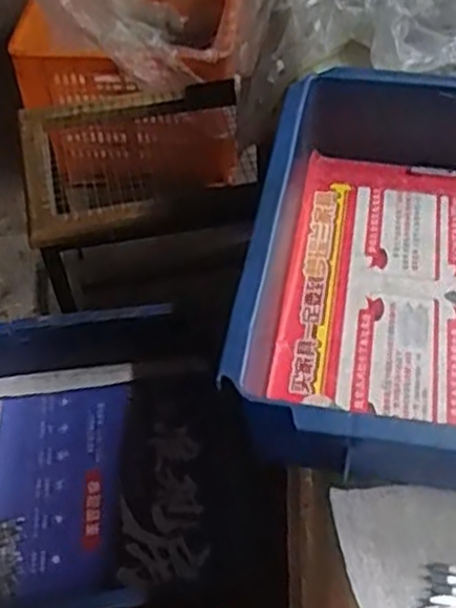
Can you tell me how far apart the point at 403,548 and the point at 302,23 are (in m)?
0.44

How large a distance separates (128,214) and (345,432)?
22.08 inches

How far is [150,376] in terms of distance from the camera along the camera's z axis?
0.80m

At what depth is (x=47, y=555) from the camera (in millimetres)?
692

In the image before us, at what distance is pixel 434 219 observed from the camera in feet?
1.78

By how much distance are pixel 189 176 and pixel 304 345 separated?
0.82 m

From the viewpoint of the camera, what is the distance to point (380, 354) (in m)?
0.48

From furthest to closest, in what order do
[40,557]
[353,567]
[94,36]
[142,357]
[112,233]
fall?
[94,36] → [112,233] → [142,357] → [40,557] → [353,567]

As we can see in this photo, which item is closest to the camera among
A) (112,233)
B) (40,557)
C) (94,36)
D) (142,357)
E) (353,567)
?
(353,567)

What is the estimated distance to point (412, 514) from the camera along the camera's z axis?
42.1 cm

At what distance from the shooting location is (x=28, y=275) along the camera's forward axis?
1.23 meters

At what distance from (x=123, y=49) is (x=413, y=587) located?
86.8cm

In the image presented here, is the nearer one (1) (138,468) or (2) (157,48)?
(1) (138,468)

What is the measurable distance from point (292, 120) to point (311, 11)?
21.0 centimetres

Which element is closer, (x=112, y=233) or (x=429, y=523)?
(x=429, y=523)

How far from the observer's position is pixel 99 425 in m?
0.77

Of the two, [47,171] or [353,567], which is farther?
[47,171]

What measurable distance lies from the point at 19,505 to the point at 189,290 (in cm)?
49.8

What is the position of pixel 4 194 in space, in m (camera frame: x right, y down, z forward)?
(-0.357, -0.176, 1.277)

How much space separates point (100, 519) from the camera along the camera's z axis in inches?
28.02

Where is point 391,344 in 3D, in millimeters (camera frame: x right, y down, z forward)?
(101, 25, 483)

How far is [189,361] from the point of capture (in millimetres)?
789

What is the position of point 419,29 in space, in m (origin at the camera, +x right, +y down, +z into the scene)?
(0.162, -0.231, 0.661)
